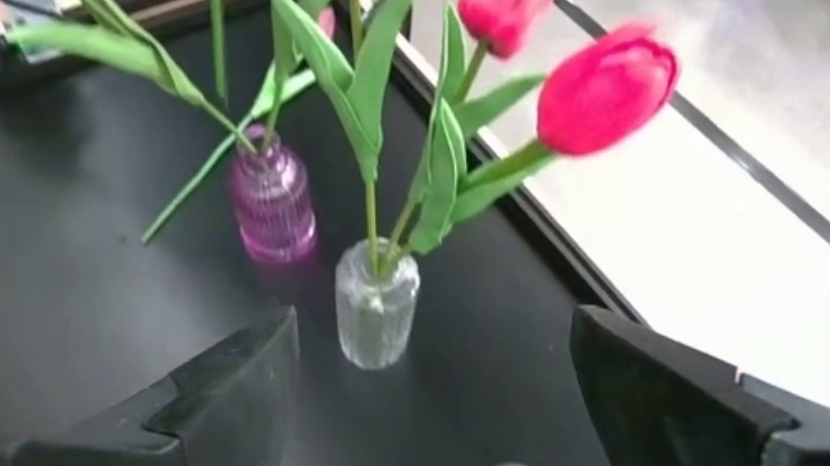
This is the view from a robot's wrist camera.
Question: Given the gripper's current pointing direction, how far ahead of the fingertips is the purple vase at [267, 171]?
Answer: ~28.4cm.

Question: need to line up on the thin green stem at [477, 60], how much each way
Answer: 2.2cm to the right and 4.6cm up.

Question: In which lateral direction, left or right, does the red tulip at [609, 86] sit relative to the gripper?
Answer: Right.

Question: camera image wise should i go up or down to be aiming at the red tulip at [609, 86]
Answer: Up.

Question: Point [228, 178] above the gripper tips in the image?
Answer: Yes.

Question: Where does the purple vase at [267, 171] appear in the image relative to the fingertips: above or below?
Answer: Above.

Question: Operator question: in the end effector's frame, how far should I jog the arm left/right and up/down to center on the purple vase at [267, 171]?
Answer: 10.5cm to the left and 3.7cm down.

